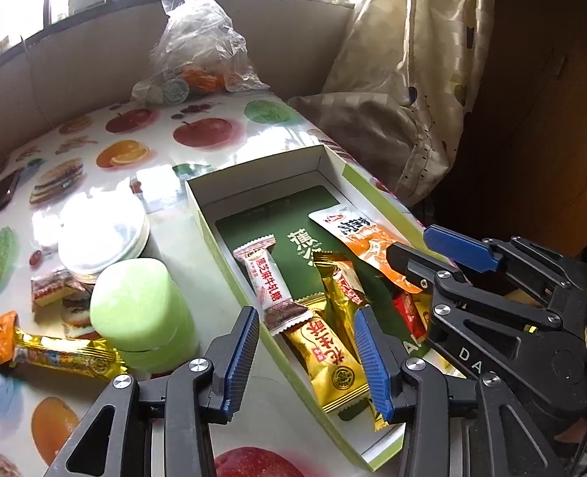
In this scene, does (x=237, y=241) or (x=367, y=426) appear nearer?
(x=367, y=426)

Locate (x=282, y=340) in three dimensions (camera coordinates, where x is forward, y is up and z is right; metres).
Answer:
(0.172, -0.069, -0.008)

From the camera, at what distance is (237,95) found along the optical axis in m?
0.417

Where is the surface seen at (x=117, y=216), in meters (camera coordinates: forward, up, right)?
(0.146, 0.015, -0.115)

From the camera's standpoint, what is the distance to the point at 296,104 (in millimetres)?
606

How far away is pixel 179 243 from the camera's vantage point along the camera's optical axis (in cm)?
21.2

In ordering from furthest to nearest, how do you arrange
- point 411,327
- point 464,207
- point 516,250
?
point 464,207 → point 411,327 → point 516,250

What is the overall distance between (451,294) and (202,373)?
10.4 centimetres

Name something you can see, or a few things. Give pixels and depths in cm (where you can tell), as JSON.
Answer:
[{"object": "orange packet", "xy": [366, 233], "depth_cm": 21.6}, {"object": "clear jar", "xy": [99, 238]}, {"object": "pink-white bar", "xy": [270, 281], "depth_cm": 17.4}, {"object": "small candy", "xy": [50, 289]}, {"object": "gold packet", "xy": [332, 367], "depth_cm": 13.9}, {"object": "open box", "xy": [208, 225]}]

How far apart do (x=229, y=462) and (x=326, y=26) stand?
2.616ft

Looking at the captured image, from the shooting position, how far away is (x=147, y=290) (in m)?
0.116

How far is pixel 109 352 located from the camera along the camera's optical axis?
0.132 meters

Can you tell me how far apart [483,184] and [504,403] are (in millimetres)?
889

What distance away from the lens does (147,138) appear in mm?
309

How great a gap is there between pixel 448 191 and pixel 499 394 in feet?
2.839

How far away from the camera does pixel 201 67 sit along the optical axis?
0.349 meters

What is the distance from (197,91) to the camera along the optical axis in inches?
15.42

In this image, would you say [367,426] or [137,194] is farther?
[137,194]
